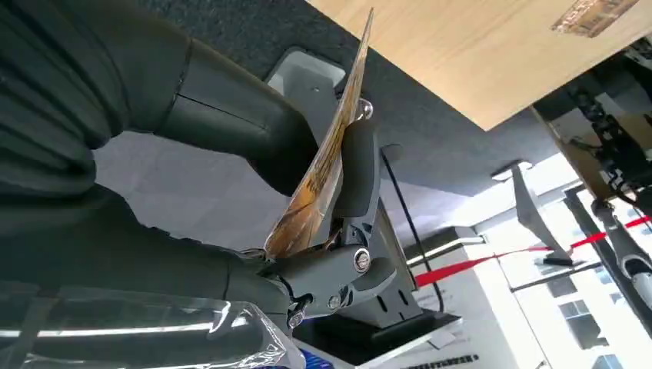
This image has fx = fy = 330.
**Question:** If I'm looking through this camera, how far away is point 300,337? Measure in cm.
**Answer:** 89.5 cm

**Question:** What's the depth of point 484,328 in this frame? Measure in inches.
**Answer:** 177.3 in

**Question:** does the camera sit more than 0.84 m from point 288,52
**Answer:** Yes

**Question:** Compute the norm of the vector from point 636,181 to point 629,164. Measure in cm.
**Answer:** 8.7 cm

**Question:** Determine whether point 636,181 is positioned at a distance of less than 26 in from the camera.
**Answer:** No

